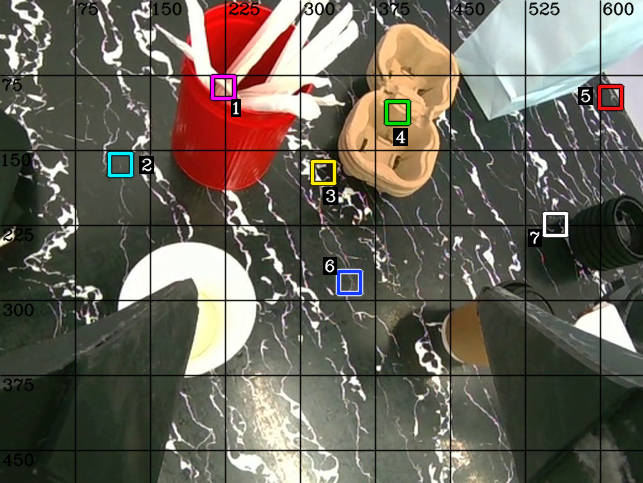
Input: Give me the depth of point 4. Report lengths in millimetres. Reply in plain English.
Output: The depth of point 4 is 537 mm.
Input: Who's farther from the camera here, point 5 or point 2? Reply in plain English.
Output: Depth comparison of point 5 and point 2: the farther is point 5.
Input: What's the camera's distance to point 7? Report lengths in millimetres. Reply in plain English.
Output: The range from the camera to point 7 is 659 mm.
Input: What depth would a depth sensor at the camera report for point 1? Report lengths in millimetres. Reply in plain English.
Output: From the lens, point 1 is about 413 mm away.
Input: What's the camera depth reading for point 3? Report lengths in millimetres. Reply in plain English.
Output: Point 3 has a depth from the camera of 556 mm.
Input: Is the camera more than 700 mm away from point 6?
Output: no
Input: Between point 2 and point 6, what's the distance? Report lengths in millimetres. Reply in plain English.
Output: The 3D distance between point 2 and point 6 comes to 261 mm.
